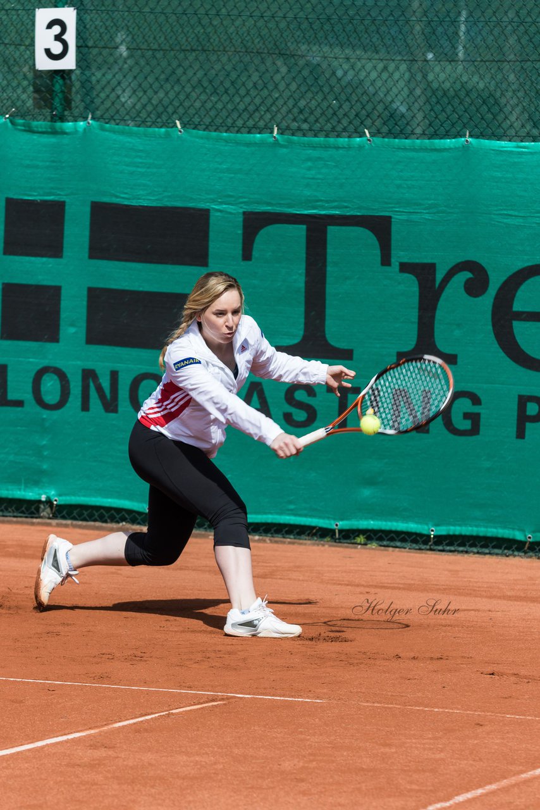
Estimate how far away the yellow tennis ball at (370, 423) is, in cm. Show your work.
Endpoints: (370, 408), (370, 435)
True span ≈ 11.2 cm
Span in the image = 435 - 408 = 27 px
Focal length ≈ 2290 px
Distance from the camera = focal length * true span / span in the image = 2290 * 11.2 / 27 = 949.9 cm
